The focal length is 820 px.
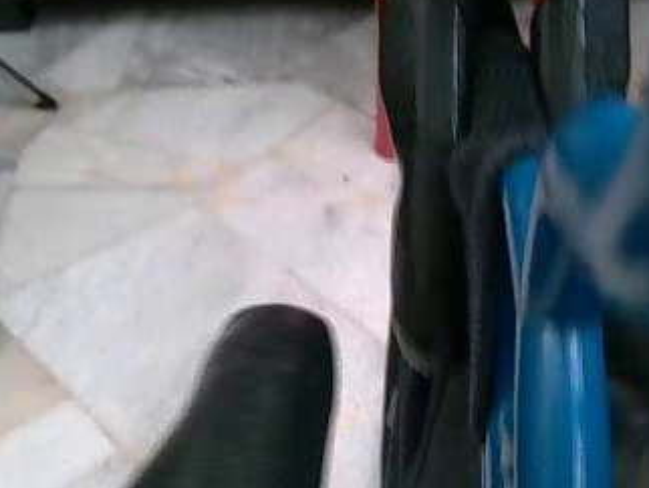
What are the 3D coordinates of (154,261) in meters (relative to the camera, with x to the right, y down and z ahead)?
(-0.239, 0.026, 1.167)

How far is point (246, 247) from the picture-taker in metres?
1.16

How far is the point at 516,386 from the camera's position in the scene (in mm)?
76

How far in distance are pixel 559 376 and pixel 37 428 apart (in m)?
1.03

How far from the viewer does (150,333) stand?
1.08 meters

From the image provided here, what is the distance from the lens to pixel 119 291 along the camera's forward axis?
1137 mm

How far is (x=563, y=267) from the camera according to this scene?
0.226ft

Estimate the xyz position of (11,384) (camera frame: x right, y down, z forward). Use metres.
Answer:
(-0.397, 0.180, 1.054)

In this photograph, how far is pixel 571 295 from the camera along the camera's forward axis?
0.230 ft

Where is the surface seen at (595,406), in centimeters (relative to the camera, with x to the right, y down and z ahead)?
(2.5, 1.5, 7.1)

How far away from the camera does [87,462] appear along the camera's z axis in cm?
96.2

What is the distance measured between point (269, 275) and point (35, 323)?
320 mm

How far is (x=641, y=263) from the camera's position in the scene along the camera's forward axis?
0.212ft

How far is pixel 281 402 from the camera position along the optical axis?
0.247 ft

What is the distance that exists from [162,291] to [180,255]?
0.07m

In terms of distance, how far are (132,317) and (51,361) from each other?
0.12 m
